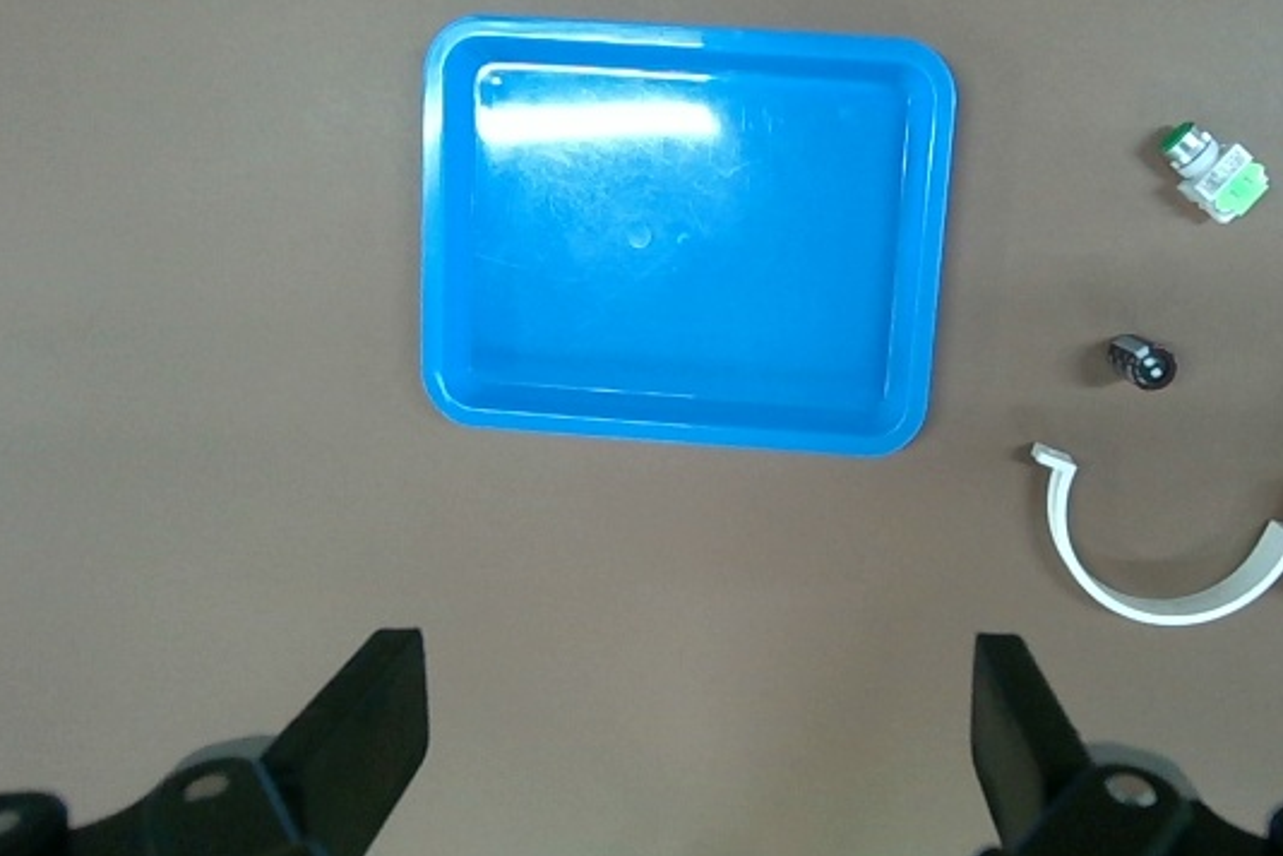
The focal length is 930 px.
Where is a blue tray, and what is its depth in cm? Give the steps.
Pixel: (683, 222)
Endpoints: (424, 221), (940, 250)
Apparent span = √((940 − 424)² + (250 − 221)²) = 517 px
Actual span ≈ 32.9 cm
Distance from the camera = focal length × actual span / apparent span = 930 × 32.9 / 517 = 59.2 cm
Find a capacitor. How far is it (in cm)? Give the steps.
Pixel: (1142, 361)
Endpoints: (1108, 346), (1172, 378)
Apparent span = √((1172 − 1108)² + (378 − 346)²) = 72 px
Actual span ≈ 4.4 cm
Distance from the camera = focal length × actual span / apparent span = 930 × 4.4 / 72 = 56.8 cm
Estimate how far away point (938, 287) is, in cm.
59.2
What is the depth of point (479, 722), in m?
0.679
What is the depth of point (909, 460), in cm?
63.5
